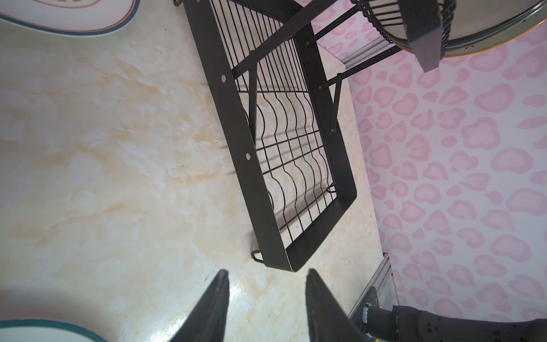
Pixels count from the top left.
Ranking the spot at [179, 191] and the spot at [379, 282] by depth, the farther comes out as the spot at [379, 282].
Ranking the spot at [373, 48] and the spot at [229, 248] by depth, the farther comes out as the spot at [373, 48].
Ranking the spot at [257, 19] and the spot at [347, 235] by depth, the farther comes out as the spot at [347, 235].
